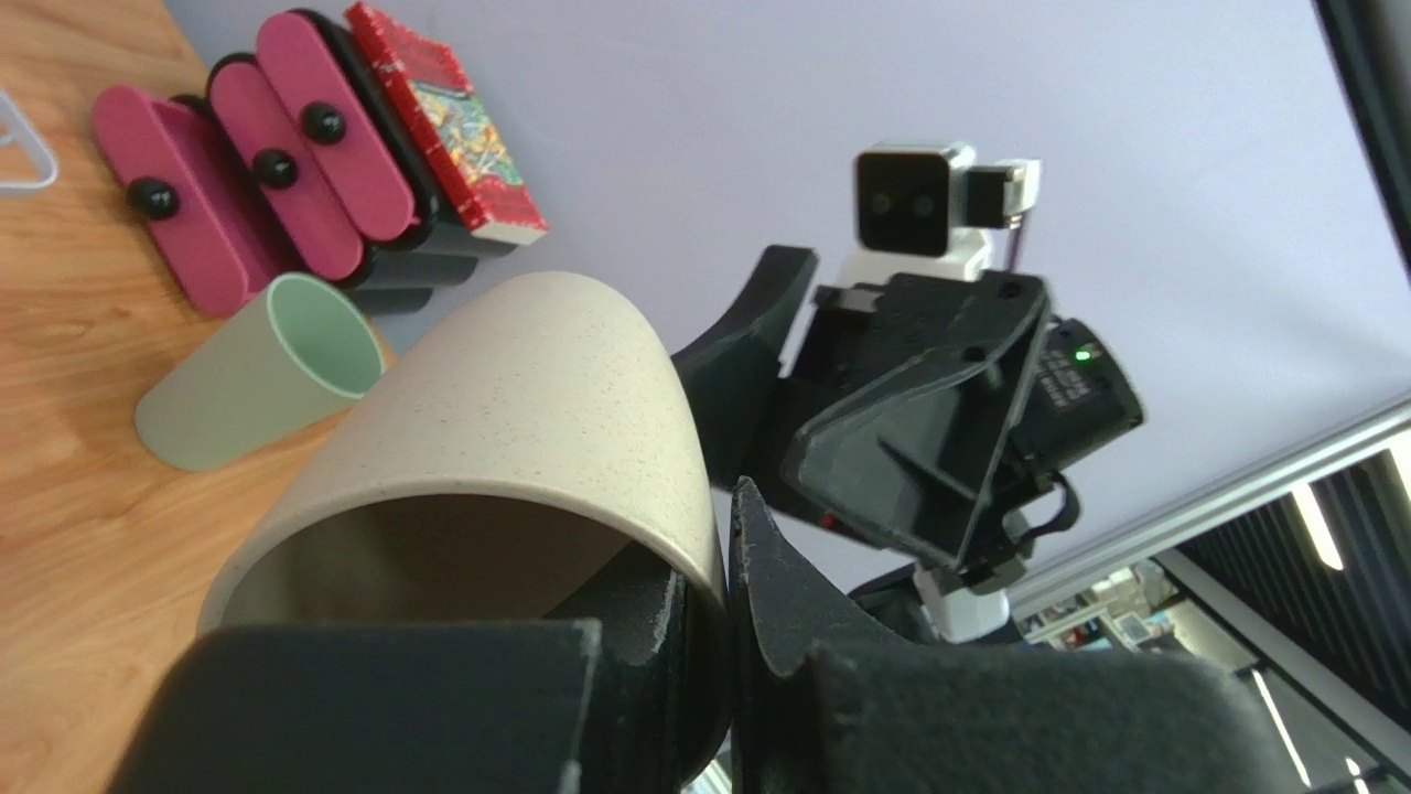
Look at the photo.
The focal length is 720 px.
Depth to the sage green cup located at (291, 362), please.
roughly 402 millimeters
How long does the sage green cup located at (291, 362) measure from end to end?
roughly 146 millimeters
